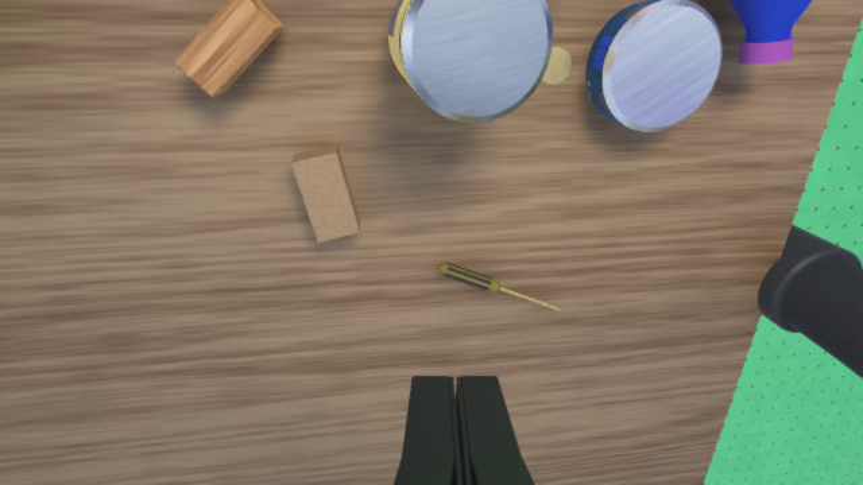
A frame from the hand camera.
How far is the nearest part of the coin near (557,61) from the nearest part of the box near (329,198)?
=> 15.2 centimetres
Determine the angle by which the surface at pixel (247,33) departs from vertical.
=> 90°
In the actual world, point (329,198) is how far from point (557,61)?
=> 18.8 centimetres
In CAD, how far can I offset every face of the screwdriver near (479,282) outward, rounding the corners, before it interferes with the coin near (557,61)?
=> 15.5 centimetres
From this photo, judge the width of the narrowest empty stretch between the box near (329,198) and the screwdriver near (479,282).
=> 7.4 centimetres
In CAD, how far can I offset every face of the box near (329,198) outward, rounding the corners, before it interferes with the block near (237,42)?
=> 5.9 centimetres
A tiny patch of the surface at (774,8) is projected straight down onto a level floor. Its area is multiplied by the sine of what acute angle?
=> 45°
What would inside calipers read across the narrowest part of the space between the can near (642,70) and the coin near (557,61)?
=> 1.0 centimetres
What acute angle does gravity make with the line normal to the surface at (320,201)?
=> 0°
